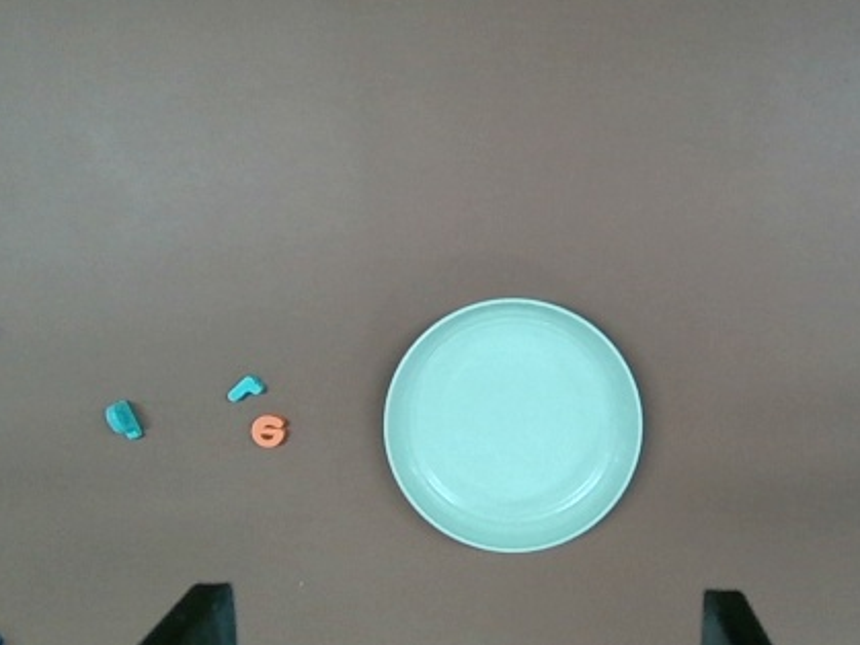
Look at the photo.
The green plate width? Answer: 19.8 cm
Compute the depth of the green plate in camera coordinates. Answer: 62.9 cm
